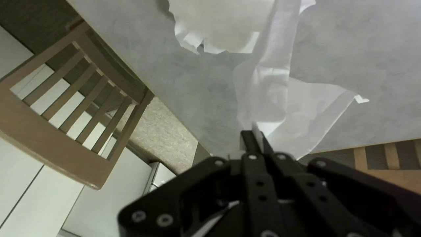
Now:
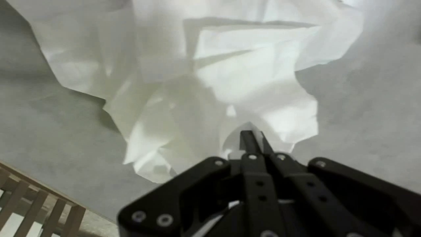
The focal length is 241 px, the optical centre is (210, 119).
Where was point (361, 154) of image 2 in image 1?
[365, 64]
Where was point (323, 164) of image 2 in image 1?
on the gripper
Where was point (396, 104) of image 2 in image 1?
[399, 12]
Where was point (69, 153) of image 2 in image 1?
[137, 31]
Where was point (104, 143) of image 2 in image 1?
[160, 25]
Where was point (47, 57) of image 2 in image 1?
out of view
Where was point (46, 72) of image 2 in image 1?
out of view
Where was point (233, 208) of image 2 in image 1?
on the gripper
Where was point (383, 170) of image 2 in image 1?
[387, 87]
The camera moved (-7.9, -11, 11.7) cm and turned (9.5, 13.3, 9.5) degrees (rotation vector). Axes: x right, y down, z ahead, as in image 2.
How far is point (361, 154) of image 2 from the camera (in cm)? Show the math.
Same point in image 1: (365, 64)
Lens distortion: small
Corrected for the turn = (365, 64) rotated by (-9.5, -13.3, -9.5) degrees = (286, 91)
Parallax in x = 286 - 361 = -75 px
Pixels from centre = 286 - 210 = 76 px
Depth = (focal length × move right - pixels from centre × move ahead) / parallax = (241 × (-7.9) - 76 × 11.7) / (-75) = (-1903.9 - 889.2) / (-75) = -2793.1 / (-75) = 37.2 cm
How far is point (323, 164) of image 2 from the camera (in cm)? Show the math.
Same point in image 1: it moves with the camera, so can't triangulate
Depth ≈ 11.8 cm
